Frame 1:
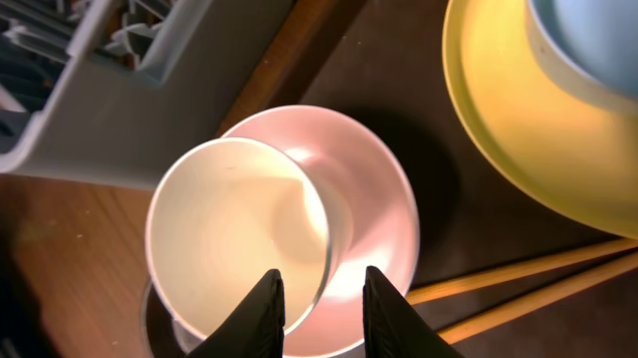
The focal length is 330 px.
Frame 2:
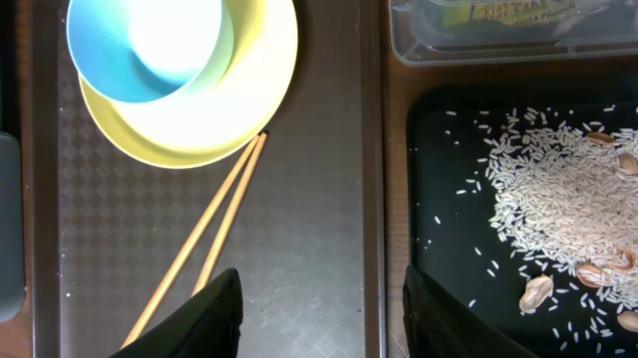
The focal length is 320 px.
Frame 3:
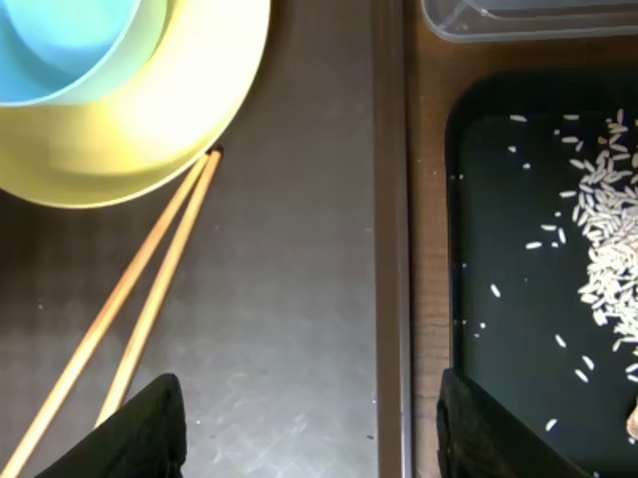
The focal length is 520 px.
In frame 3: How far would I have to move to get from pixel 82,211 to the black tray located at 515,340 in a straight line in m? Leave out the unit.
0.219
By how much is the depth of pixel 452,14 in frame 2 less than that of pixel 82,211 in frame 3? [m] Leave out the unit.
0.042
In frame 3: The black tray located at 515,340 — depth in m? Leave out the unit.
0.233
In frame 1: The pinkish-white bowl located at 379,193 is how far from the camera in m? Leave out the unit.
0.169
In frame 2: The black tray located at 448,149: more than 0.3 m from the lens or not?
No
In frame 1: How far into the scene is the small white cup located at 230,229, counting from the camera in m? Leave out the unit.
0.161
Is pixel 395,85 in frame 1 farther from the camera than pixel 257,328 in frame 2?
No
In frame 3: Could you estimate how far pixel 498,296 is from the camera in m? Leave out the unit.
0.234
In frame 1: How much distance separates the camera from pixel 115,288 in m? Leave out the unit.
0.247
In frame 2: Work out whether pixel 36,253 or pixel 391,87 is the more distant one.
pixel 36,253
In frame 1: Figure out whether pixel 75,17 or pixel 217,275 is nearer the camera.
pixel 217,275
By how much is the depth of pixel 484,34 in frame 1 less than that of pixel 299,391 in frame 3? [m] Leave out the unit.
0.073
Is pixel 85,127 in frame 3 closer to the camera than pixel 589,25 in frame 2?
No
